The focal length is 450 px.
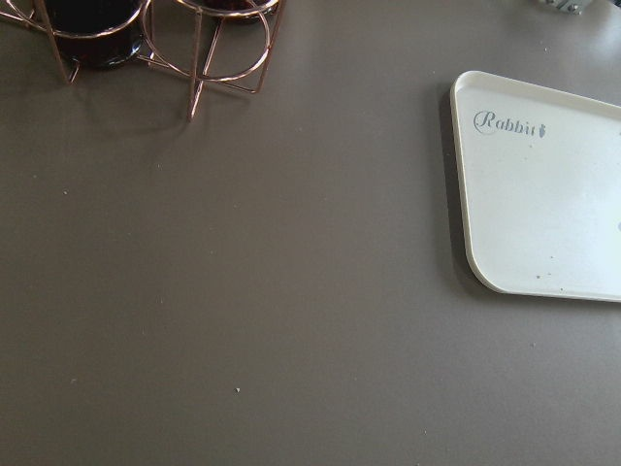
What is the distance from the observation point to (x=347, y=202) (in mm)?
369

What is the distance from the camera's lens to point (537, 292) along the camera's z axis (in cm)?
38.3

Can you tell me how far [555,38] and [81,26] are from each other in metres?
0.494

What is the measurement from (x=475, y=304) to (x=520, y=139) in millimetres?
183

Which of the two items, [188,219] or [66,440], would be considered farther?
[188,219]

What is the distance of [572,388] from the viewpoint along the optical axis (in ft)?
1.240

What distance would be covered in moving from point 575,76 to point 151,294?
19.78 inches

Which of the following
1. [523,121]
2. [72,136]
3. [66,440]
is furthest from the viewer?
[523,121]

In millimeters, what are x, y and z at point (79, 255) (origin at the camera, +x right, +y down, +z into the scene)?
(-152, 13, 296)

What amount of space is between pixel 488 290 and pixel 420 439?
5.34 inches

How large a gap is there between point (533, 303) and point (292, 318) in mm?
217

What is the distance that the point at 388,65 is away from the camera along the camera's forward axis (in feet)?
1.401

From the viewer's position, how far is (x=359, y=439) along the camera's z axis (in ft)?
1.029

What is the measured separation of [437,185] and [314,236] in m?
0.128

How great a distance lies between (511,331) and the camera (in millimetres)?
377

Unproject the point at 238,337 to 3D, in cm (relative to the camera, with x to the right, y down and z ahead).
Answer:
(-5.0, 7.0, 31.0)

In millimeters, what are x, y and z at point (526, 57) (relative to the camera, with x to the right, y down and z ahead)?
(234, -194, 490)

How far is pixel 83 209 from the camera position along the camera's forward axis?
0.306 meters

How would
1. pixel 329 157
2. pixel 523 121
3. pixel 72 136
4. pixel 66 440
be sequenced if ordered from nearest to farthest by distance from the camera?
pixel 66 440, pixel 72 136, pixel 329 157, pixel 523 121

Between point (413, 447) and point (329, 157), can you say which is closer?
point (413, 447)

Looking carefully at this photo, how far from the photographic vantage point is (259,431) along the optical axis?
29.6 centimetres

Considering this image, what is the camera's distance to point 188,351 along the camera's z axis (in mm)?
298

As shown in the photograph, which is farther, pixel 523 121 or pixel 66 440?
pixel 523 121
